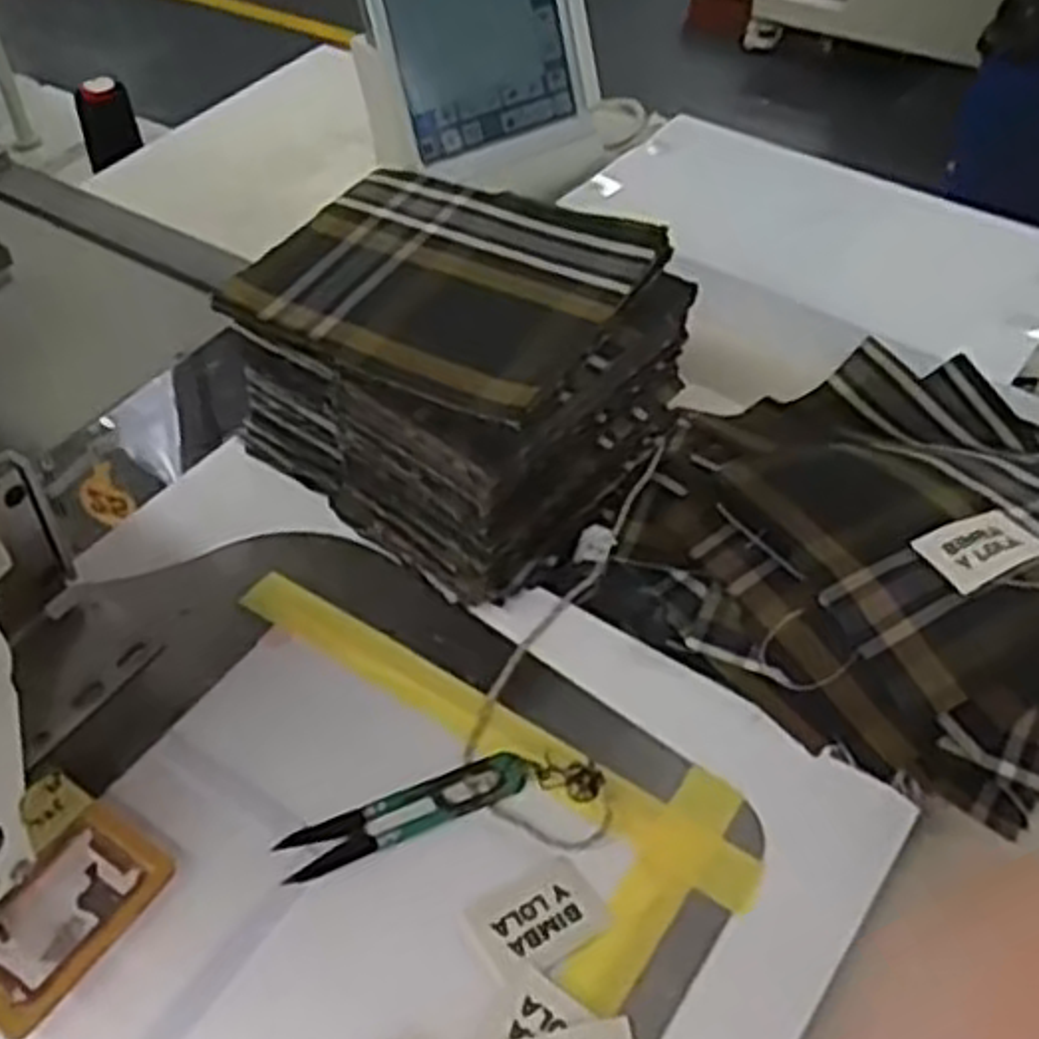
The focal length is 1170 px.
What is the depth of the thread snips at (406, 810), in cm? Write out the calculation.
Edge pixels: (284, 881), (535, 775)
Physical size ≈ 11.2 cm
Apparent size = √((535 - 284)² + (881 - 775)²) = 272 px
Distance = focal length · physical size / apparent size = 1170 · 11.2 / 272 = 48.2 cm
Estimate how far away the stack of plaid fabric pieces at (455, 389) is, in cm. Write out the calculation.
Edge pixels: (296, 228), (632, 472)
Physical size ≈ 20.9 cm
Apparent size = √((632 - 296)² + (472 - 228)²) = 415 px
Distance = focal length · physical size / apparent size = 1170 · 20.9 / 415 = 58.9 cm
